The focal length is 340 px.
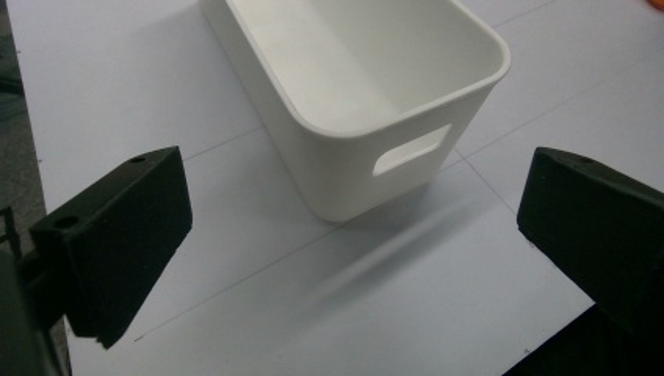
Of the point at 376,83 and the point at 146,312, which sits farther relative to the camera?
the point at 376,83

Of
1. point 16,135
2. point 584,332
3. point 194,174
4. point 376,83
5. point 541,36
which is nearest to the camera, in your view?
point 584,332

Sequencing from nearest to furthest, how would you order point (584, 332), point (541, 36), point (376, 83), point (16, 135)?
point (584, 332)
point (376, 83)
point (541, 36)
point (16, 135)

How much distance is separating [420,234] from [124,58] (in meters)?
0.268

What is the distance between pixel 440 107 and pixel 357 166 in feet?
0.131

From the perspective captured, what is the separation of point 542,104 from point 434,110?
17.3 centimetres

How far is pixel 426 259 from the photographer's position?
0.195 metres

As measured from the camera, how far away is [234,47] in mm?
206

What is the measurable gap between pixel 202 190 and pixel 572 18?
0.344 metres

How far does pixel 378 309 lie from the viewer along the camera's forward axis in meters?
0.181

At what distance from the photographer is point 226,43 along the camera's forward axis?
0.793ft

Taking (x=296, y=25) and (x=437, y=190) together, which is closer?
(x=437, y=190)

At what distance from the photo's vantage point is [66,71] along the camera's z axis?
267 mm

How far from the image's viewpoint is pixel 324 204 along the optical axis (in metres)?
0.178

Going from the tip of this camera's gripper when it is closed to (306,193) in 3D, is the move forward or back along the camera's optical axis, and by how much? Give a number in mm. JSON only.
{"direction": "forward", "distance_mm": 81}

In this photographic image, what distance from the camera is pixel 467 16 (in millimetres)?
153

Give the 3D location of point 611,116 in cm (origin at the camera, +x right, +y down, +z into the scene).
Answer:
(20.4, -5.2, 24.6)

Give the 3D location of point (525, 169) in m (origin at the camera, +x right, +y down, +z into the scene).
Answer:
(0.128, -0.012, 0.224)

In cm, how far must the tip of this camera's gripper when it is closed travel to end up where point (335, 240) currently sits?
9.9

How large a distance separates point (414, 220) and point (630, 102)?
0.198 m

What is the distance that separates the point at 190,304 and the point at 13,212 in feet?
4.003

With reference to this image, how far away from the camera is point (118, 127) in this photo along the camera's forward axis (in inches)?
9.45

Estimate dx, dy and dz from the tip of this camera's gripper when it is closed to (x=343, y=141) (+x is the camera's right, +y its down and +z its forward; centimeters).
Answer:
(-0.1, -1.2, 1.3)

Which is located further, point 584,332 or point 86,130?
point 86,130

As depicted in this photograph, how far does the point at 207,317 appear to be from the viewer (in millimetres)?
179

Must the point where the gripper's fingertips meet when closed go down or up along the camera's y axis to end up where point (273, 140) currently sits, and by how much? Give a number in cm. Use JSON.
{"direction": "up", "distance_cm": 2.8}

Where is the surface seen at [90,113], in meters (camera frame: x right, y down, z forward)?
(-0.177, -0.055, 0.246)
